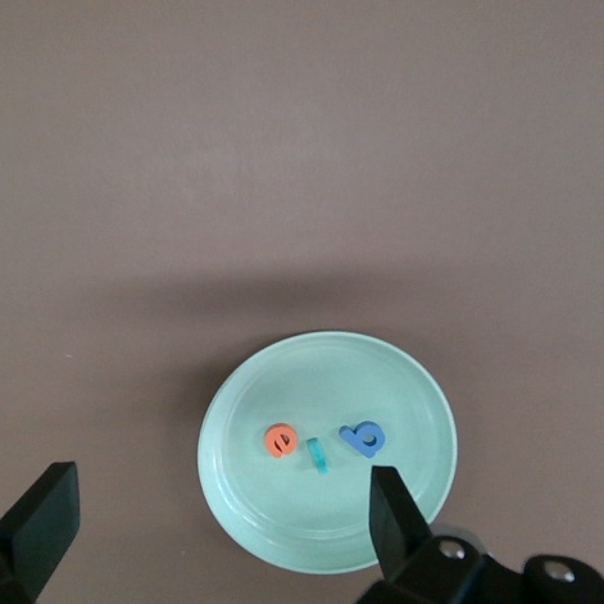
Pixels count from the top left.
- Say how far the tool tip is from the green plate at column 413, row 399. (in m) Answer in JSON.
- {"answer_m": 0.252}
